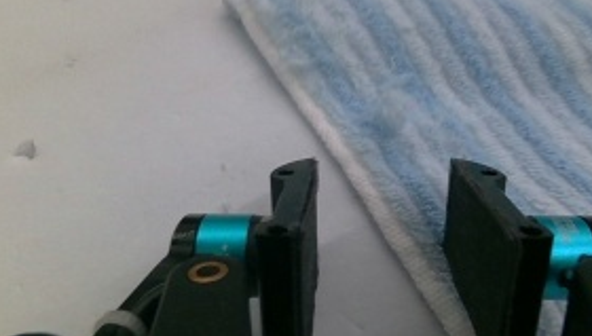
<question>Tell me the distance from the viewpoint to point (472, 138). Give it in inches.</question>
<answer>5.0 in</answer>
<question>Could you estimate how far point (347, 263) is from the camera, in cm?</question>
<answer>11.0 cm</answer>
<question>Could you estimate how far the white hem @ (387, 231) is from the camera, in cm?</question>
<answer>11.3 cm</answer>
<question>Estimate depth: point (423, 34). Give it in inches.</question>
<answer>5.9 in</answer>
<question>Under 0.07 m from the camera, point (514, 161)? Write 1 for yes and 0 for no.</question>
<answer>0</answer>
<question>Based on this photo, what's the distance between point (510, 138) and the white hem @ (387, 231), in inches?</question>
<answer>1.8 in</answer>
